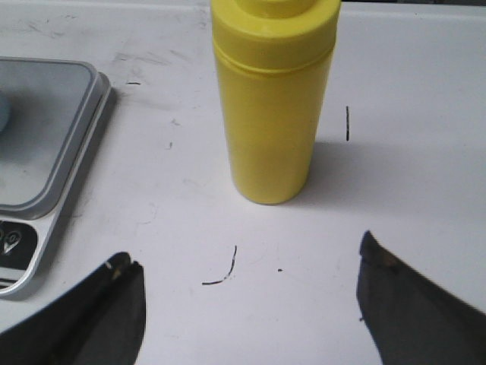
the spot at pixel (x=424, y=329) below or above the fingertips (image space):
below
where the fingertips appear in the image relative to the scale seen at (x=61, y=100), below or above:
below
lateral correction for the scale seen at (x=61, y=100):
left
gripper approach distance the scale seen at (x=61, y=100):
21.5 centimeters
